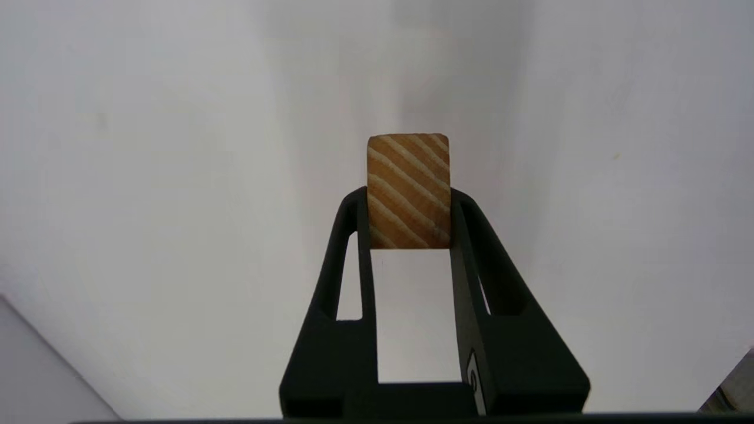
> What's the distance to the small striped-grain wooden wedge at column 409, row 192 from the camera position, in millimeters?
116
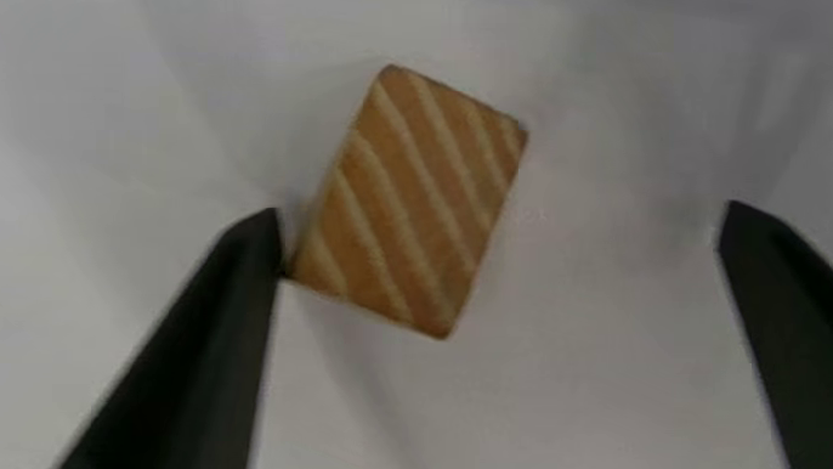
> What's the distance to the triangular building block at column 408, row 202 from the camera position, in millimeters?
120
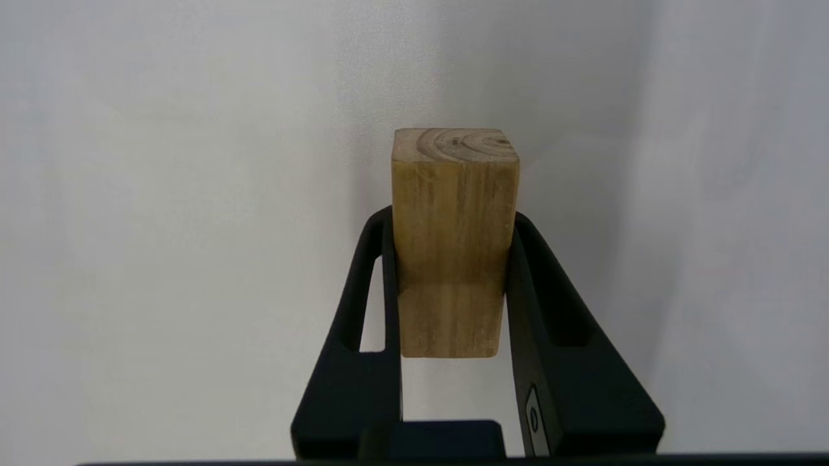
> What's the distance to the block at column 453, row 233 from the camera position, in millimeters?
105
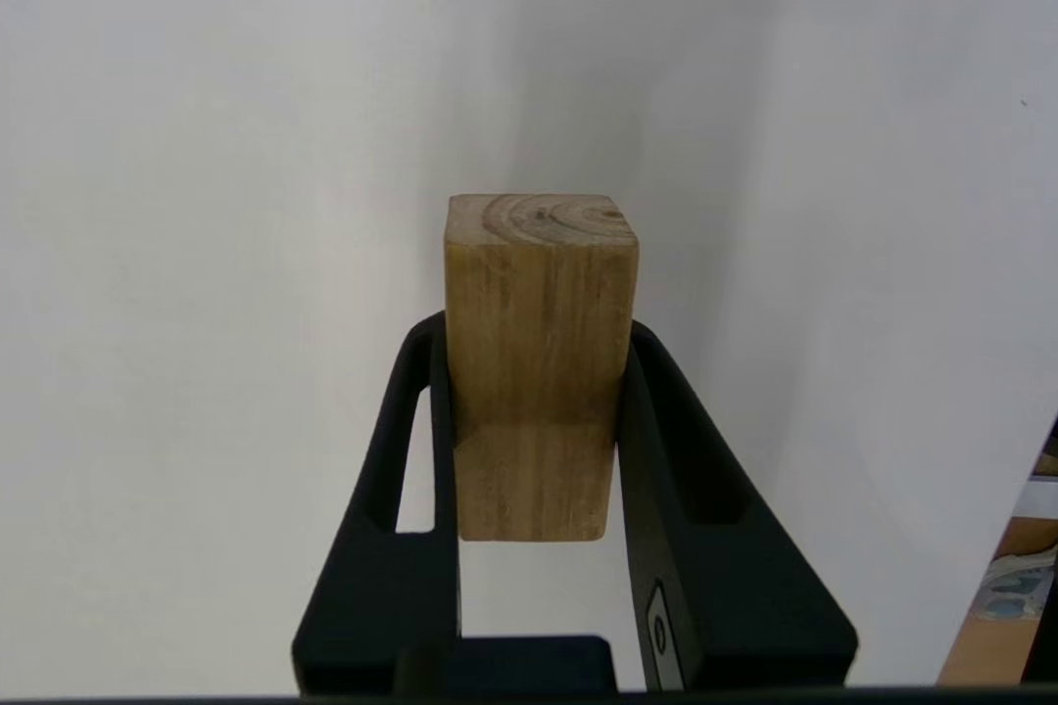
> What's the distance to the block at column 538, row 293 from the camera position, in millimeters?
101
